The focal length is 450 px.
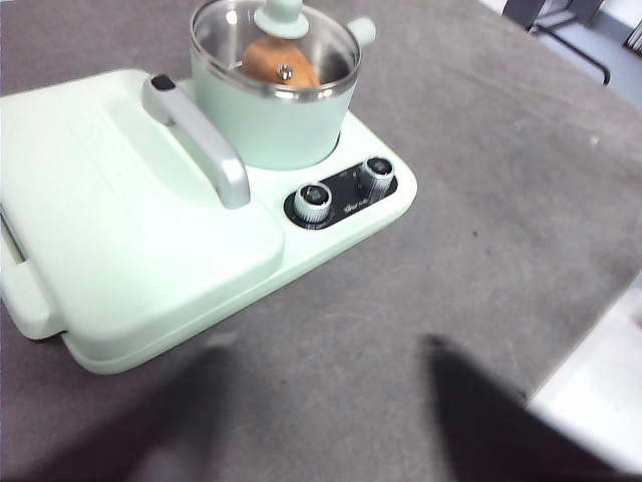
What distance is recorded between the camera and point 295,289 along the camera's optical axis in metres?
0.431

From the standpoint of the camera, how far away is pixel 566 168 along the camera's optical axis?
642 mm

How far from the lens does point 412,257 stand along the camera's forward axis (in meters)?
0.486

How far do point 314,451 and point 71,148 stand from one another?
1.007ft

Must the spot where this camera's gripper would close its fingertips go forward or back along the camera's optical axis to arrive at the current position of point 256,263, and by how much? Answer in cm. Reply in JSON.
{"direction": "forward", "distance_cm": 22.1}

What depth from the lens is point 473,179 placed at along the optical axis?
23.12 inches

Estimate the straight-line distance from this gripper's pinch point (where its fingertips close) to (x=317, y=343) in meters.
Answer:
0.286

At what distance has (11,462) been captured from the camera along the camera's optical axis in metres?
0.302

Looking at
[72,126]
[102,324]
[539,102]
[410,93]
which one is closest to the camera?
[102,324]

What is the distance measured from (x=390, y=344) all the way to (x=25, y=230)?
0.303 meters

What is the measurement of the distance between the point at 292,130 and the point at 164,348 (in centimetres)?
21.3

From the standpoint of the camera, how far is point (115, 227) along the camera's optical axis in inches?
13.12

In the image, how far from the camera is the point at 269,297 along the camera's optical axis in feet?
1.379

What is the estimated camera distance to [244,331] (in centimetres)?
39.5

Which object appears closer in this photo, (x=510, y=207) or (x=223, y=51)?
(x=223, y=51)

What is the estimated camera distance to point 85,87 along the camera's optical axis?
1.356ft

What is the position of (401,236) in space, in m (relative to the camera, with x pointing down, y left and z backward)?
(-0.005, -0.081, -0.501)

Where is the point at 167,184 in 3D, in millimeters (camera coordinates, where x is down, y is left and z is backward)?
(-46, 129, -366)

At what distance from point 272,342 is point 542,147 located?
499mm

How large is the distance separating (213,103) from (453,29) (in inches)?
23.28

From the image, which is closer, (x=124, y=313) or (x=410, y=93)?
(x=124, y=313)

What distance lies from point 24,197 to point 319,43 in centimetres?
28.9

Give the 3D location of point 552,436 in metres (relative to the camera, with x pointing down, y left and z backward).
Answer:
(0.032, -0.037, -0.076)

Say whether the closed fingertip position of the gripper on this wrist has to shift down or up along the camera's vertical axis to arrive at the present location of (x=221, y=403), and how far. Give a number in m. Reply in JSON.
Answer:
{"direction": "down", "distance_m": 0.097}

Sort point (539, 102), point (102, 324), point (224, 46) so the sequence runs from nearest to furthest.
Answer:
1. point (102, 324)
2. point (224, 46)
3. point (539, 102)

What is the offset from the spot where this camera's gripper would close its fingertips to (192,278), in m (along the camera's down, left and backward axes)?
(-0.003, 0.098, -0.200)

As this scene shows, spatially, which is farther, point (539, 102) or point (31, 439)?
point (539, 102)
